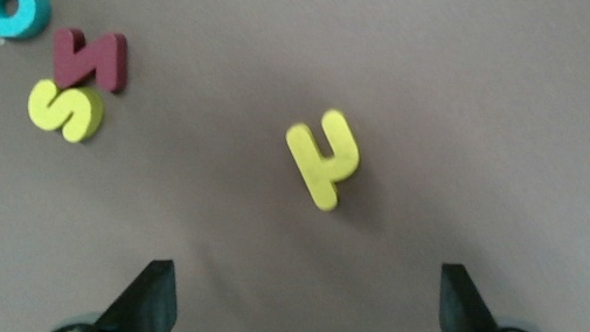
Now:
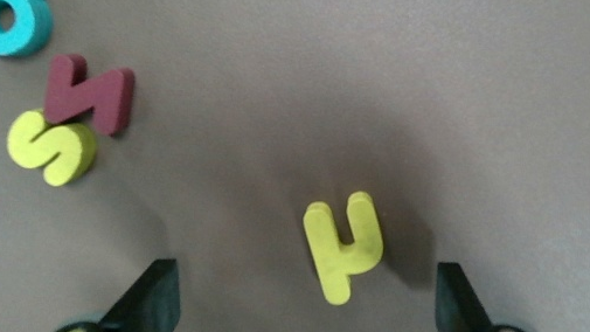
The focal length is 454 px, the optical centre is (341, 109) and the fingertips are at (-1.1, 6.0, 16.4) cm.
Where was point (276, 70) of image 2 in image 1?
[244, 15]
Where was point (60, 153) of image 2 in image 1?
[73, 113]
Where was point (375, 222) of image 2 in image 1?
[349, 133]
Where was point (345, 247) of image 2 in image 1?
[326, 158]
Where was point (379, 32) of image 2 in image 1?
out of view
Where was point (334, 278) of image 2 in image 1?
[320, 186]
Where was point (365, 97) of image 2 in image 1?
[325, 27]
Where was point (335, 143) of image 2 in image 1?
[305, 70]
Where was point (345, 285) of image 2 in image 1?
[331, 191]
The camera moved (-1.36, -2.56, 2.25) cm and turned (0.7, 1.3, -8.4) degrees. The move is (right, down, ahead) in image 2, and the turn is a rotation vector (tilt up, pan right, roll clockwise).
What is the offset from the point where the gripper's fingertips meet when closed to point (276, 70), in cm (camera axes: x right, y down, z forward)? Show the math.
Match in image 1: (244, 15)
Lens distortion: small
Corrected for the turn = (244, 15) rotated by (-0.7, -1.3, 8.4) degrees = (248, 6)
Disparity in y = 6 − 70 = -64 px
Pixels from centre = 6 − 109 = -103 px
Depth = (focal length × move down − pixels from centre × move ahead) / disparity = (454 × (-2.56) − (-103) × 2.25) / (-64) = (-1162.24 − (-231.75)) / (-64) = -930.49 / (-64) = 14.5 cm
Right of the camera = (x − centre x) × depth / focal length = (276 − 341) × 14.5 / 454 = -2.1 cm
Down from the camera = (y − centre y) × depth / focal length = (70 − 109) × 14.5 / 454 = -1.2 cm
Offset = (right, down, depth) − fingertips = (-2.1, -1.2, 14.5) − (-1.1, 6.0, 16.4) = (-1.0, -7.2, -1.9) cm
Between the fingers? no
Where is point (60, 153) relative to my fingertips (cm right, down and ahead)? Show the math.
Match in image 1: (73, 113)
Lens distortion: small
Corrected for the turn = (73, 113) rotated by (-0.7, -1.3, 8.4) degrees = (61, 78)
Disparity in y = 78 − 153 = -75 px
Pixels from centre = 78 − 109 = -31 px
Depth = (focal length × move down − pixels from centre × move ahead) / disparity = (454 × (-2.56) − (-31) × 2.25) / (-75) = (-1162.24 − (-69.75)) / (-75) = -1092.49 / (-75) = 14.6 cm
Right of the camera = (x − centre x) × depth / focal length = (60 − 341) × 14.6 / 454 = -9.0 cm
Down from the camera = (y − centre y) × depth / focal length = (153 − 109) × 14.6 / 454 = 1.4 cm
Offset = (right, down, depth) − fingertips = (-9.0, 1.4, 14.6) − (-1.1, 6.0, 16.4) = (-7.9, -4.6, -1.8) cm
Between the fingers? no
